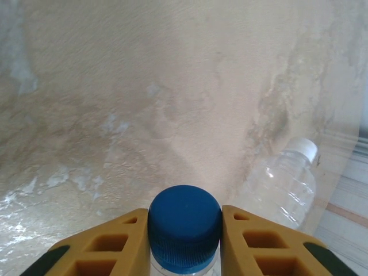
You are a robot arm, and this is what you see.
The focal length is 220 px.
> Distance from camera: which is greater, the blue cap located at [184, 227] or the surface at [175, 169]?
1: the blue cap located at [184, 227] 2: the surface at [175, 169]
2
> please estimate depth for the surface at [267, 176]
1: 81 millimeters 2: 137 millimeters 3: 392 millimeters 4: 231 millimeters
4
> what is distance between the surface at [228, 174] and the surface at [228, 171]
3 millimeters
> how far away is the surface at [148, 190] from the camera in this shot
1: 231 millimeters 2: 151 millimeters 3: 98 millimeters
2
> How much further from the camera does the surface at [343, 243] appear to be than the surface at [228, 174]?
1: 444 millimeters 2: 211 millimeters
1
> Estimate the camera's range to the surface at [228, 171].
1: 421 millimeters 2: 215 millimeters
2
> How distant is the blue cap located at [184, 227] from the surface at [267, 176]?
1: 177 millimeters 2: 290 millimeters
1
